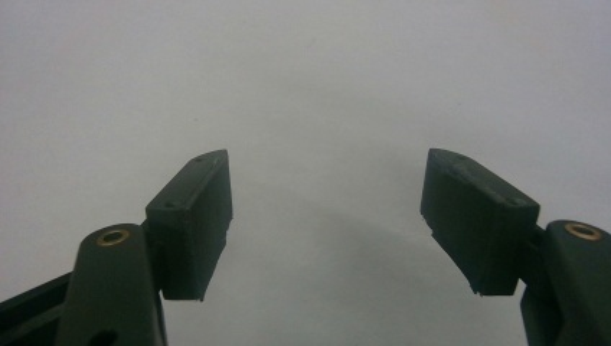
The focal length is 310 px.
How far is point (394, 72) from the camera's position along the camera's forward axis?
0.17m

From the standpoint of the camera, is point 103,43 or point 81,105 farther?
point 103,43

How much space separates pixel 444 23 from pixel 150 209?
19.7 centimetres

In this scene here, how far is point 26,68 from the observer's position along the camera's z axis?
0.578 feet

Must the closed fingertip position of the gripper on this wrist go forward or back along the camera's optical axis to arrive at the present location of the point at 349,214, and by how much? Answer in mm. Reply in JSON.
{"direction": "forward", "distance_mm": 28}

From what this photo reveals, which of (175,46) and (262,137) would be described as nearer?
(262,137)

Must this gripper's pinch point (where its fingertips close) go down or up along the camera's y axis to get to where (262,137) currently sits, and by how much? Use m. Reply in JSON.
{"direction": "up", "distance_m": 0.024}

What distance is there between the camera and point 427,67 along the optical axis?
0.17 m

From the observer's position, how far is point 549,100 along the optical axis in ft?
0.54

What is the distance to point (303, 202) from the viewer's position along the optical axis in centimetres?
14.2

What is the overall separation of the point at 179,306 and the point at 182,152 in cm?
7.0

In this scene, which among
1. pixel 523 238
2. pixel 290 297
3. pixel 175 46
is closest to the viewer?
pixel 523 238

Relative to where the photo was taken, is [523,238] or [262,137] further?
[262,137]

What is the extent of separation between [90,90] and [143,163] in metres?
0.06

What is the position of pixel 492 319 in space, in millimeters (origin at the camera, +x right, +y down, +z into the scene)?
(74, 58, 123)

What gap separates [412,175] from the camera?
14.8 cm

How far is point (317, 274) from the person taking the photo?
12.9 centimetres

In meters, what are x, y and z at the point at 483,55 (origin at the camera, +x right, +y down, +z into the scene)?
(0.103, -0.067, 0.179)

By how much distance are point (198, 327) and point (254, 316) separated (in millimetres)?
22

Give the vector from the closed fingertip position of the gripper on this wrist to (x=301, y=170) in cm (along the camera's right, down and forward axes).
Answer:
(-1.0, -0.7, 3.6)

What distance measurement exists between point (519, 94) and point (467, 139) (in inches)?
1.73

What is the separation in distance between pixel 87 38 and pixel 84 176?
0.315 feet

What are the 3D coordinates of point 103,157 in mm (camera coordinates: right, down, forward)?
(-98, -7, 151)

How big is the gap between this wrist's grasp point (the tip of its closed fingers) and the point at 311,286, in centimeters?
4.3

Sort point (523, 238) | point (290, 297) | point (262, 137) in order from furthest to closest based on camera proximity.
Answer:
point (262, 137), point (290, 297), point (523, 238)

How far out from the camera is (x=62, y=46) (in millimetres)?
184

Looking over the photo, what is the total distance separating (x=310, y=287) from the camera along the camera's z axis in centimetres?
12.7
